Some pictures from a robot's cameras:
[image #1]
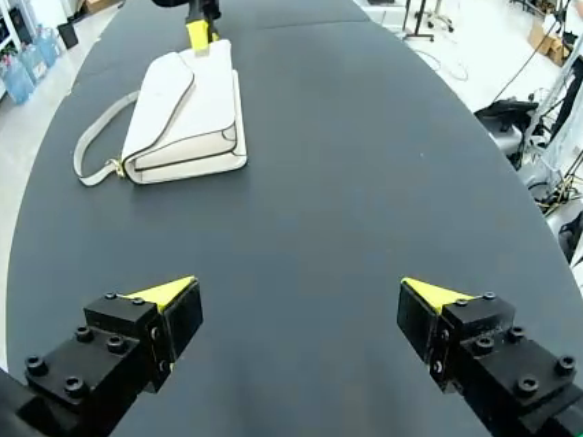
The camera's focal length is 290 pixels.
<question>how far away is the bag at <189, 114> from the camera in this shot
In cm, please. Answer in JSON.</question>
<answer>{"value_cm": 28.5}</answer>
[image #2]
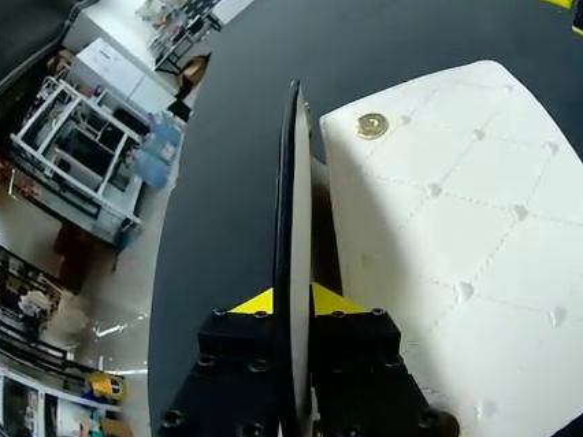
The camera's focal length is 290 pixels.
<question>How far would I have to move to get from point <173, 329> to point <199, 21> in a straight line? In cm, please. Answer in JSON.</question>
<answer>{"value_cm": 502.5}</answer>
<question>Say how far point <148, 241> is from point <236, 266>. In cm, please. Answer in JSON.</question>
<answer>{"value_cm": 287.2}</answer>
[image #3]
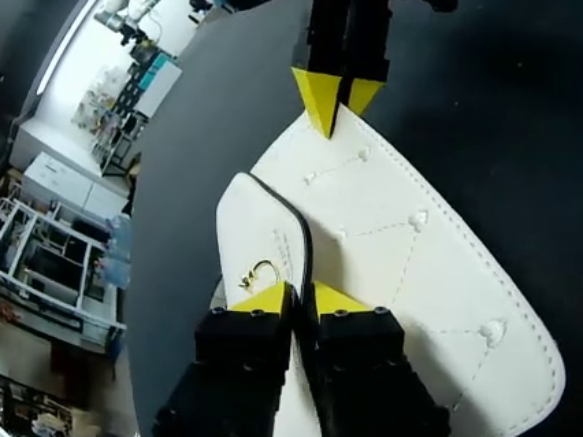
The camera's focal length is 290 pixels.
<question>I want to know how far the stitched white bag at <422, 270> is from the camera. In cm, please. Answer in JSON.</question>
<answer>{"value_cm": 10.8}</answer>
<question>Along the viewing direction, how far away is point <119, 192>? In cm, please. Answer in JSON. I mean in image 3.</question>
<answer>{"value_cm": 468.6}</answer>
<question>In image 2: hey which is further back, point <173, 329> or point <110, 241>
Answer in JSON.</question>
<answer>{"value": "point <110, 241>"}</answer>
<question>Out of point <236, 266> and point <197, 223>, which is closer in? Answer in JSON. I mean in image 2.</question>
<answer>{"value": "point <236, 266>"}</answer>
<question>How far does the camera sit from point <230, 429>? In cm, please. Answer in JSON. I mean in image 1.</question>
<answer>{"value_cm": 18.9}</answer>
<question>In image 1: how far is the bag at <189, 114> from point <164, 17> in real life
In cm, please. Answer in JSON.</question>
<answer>{"value_cm": 55.5}</answer>
